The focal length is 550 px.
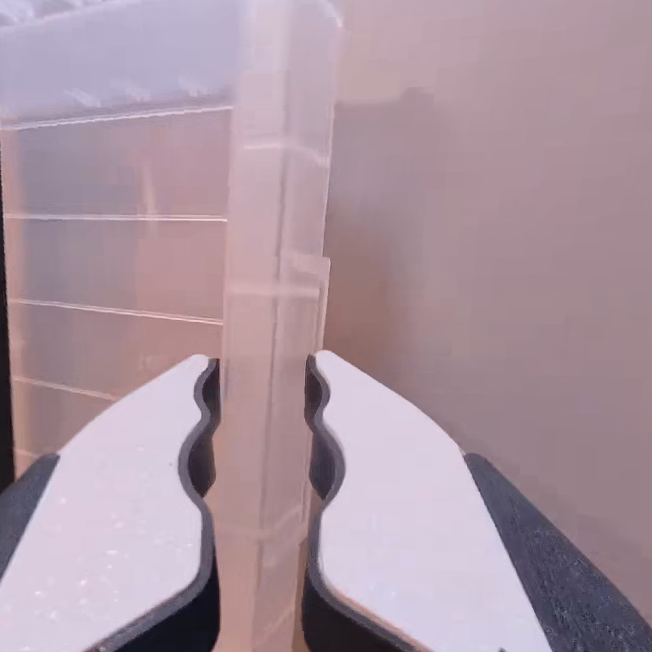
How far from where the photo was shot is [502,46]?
158 mm

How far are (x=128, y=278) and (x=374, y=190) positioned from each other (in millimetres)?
94

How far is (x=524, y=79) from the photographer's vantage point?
156 mm

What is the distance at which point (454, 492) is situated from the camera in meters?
0.087

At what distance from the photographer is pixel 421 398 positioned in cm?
16.7

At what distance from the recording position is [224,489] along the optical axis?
0.433 ft

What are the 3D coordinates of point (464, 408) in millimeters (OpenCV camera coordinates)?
(39, 26, 163)

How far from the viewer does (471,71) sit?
0.527 feet

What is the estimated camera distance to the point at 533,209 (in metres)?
0.156

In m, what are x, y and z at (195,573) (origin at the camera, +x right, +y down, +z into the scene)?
(-0.018, 0.033, 0.067)

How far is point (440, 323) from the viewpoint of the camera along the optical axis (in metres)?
0.165

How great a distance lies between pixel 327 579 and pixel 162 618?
2.2 centimetres

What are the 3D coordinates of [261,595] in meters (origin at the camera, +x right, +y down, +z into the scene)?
(-0.017, 0.071, 0.132)

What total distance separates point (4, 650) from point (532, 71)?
16.6 centimetres

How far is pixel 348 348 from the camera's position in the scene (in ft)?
0.575
